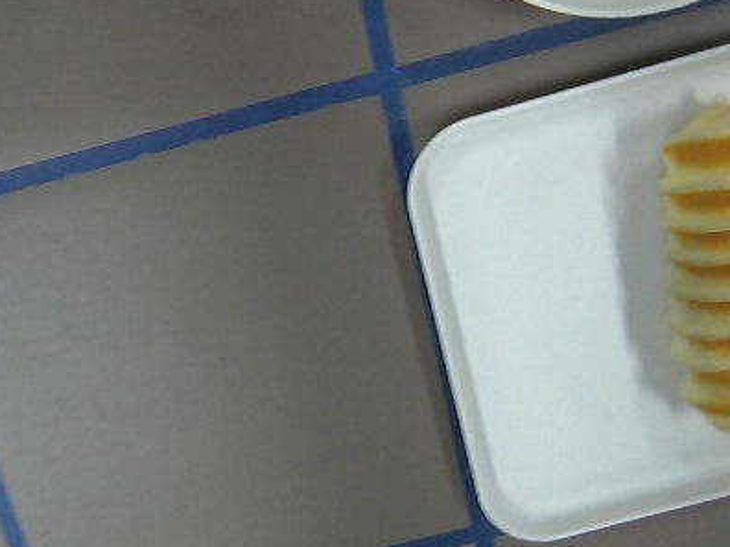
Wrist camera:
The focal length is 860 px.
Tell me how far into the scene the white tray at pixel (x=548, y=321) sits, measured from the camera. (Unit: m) 0.42
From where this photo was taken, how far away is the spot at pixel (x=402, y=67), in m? 0.38
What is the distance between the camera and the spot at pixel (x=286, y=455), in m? 0.43
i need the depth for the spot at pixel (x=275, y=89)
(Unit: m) 0.38
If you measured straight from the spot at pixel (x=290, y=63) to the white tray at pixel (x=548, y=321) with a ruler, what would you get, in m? 0.17
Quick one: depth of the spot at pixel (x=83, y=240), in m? 0.39
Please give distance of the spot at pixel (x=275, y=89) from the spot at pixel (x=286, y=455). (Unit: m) 0.18
